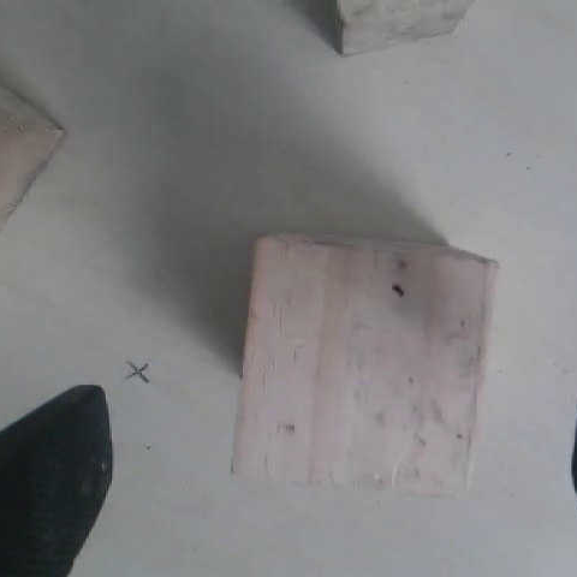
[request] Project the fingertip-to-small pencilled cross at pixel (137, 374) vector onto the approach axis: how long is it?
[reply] Around 3.4 inches
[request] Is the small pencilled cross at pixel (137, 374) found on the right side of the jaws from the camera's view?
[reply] No
